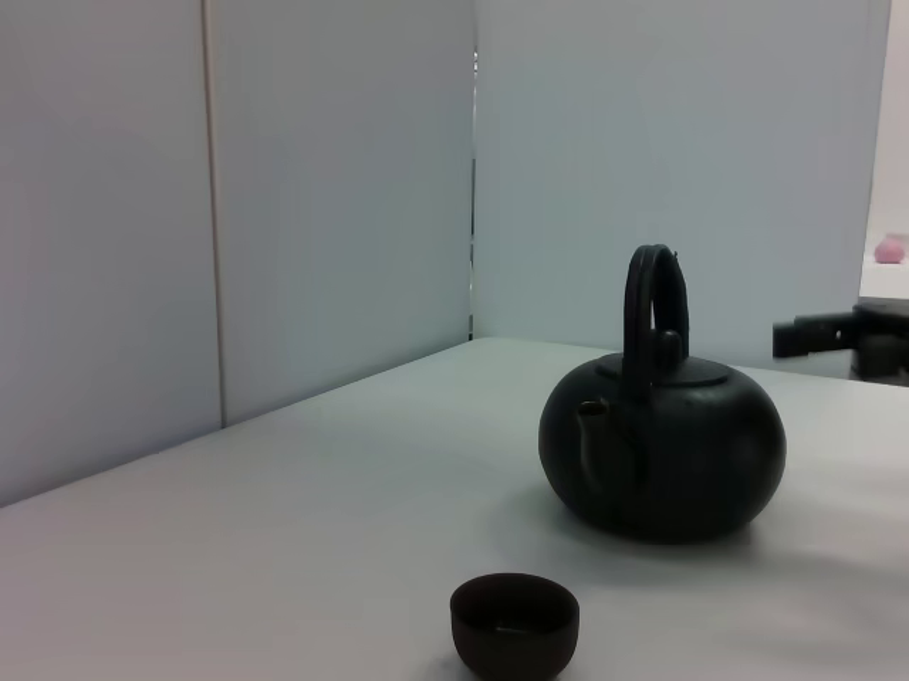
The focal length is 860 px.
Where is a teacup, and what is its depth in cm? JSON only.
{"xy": [514, 622], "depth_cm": 35.9}
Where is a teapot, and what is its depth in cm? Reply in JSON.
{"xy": [663, 451], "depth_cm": 42.8}
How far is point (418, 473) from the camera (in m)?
0.57
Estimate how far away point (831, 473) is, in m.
0.57
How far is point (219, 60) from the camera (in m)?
0.62
